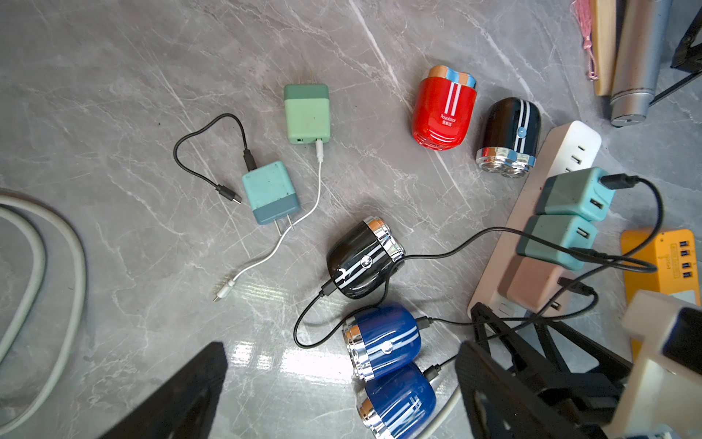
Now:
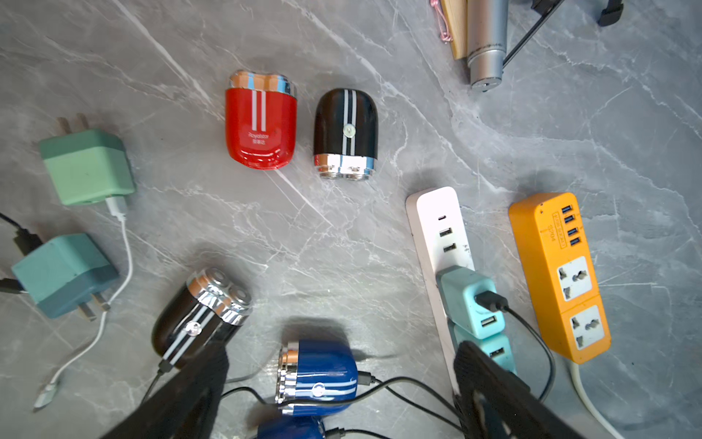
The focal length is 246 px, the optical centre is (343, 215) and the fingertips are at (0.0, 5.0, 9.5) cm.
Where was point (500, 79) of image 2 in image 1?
[644, 118]
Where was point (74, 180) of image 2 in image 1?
[303, 120]
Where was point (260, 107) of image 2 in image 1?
[454, 96]
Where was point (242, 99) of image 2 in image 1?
[443, 86]
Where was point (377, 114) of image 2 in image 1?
[537, 125]
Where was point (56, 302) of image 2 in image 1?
[268, 212]
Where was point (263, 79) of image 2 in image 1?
[458, 75]
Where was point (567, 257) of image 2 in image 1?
[678, 287]
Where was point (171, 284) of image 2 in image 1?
[336, 225]
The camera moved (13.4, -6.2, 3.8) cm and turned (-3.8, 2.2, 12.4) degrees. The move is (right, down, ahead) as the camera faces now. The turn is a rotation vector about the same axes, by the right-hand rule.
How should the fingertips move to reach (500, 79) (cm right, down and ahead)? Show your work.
In image 1: (644, 118)
Lens distortion: small
Corrected for the turn = (644, 118) rotated by (3.8, -2.2, -12.4) degrees = (603, 42)
Disparity in x = 603 − 500 = 103 px
Pixels from centre = 603 − 343 = 260 px
Depth = (focal length × move right − pixels from centre × move ahead) ÷ disparity = (246 × 13.4 − 260 × 3.8) ÷ 103 = (3296.4 − 988) ÷ 103 = 2308.4 ÷ 103 = 22.4 cm
Right of the camera ≈ 14.4 cm
Down from the camera ≈ -11.6 cm
From the fingertips = (right, down, depth) − fingertips = (14.4, -11.6, 22.4) − (0.0, 5.0, 9.5) = (14.4, -16.6, 12.9) cm
Is that point where the fingertips would close? no
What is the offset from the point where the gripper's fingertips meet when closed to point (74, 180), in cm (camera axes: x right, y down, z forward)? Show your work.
In image 1: (303, 120)
Lens distortion: small
Corrected for the turn = (303, 120) rotated by (3.8, -2.2, -12.4) degrees = (270, 112)
Disparity in x = 270 − 74 = 196 px
Pixels from centre = 270 − 343 = -73 px
Depth = (focal length × move right − pixels from centre × move ahead) ÷ disparity = (246 × 13.4 − (-73) × 3.8) ÷ 196 = (3296.4 − (-277.4)) ÷ 196 = 3573.8 ÷ 196 = 18.2 cm
Right of the camera = (x − centre x) × depth ÷ focal length = (74 − 343) × 18.2 ÷ 246 = -19.9 cm
Down from the camera = (y − centre y) × depth ÷ focal length = (180 − 215) × 18.2 ÷ 246 = -2.6 cm
From the fingertips = (right, down, depth) − fingertips = (-19.9, -2.6, 18.2) − (0.0, 5.0, 9.5) = (-19.9, -7.6, 8.7) cm
Is that point where the fingertips would close? no
